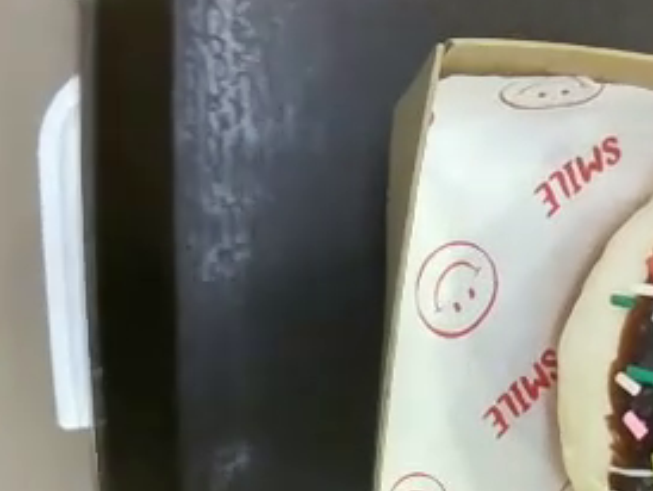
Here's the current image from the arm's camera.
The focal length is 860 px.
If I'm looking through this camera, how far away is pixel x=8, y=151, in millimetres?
Approx. 420 mm.
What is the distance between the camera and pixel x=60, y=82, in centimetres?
Approx. 41.9 cm.
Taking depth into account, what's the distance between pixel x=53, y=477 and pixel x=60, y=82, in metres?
Approx. 0.209 m.
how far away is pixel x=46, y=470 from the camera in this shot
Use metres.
Approx. 0.437 m.
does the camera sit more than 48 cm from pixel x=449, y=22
No.
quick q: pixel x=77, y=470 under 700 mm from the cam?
Yes.
